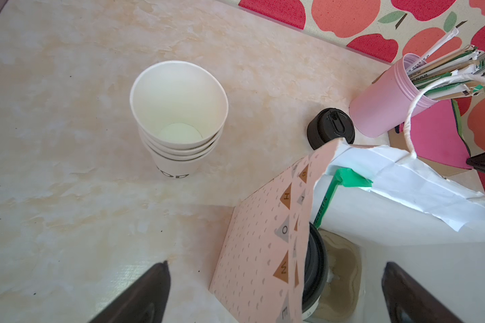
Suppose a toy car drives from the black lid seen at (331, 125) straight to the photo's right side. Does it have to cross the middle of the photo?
no
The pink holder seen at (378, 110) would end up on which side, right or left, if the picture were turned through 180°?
left
